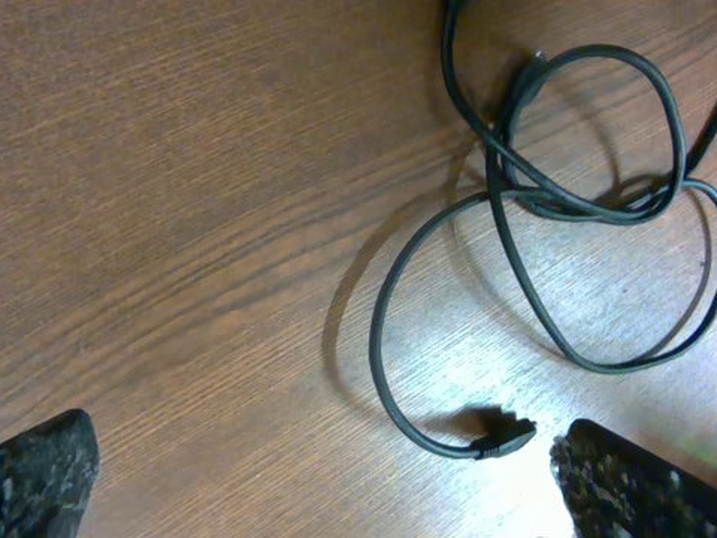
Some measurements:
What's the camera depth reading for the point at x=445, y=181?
Approx. 25 centimeters
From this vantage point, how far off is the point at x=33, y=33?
Approx. 17 centimeters
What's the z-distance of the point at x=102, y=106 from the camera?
Approx. 19 centimeters
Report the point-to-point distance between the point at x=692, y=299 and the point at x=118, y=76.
Approx. 37 centimeters
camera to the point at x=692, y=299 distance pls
Approx. 34 centimeters
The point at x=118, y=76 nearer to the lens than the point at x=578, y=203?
Yes
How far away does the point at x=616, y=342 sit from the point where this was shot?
Approx. 31 centimeters
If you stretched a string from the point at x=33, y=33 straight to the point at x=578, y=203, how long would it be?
Approx. 27 centimeters
